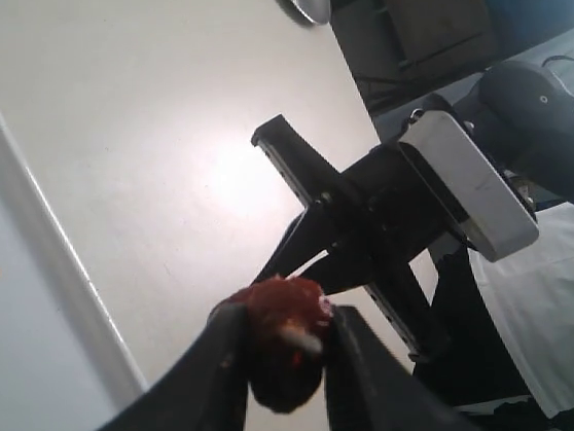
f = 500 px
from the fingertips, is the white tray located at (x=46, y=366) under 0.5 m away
yes
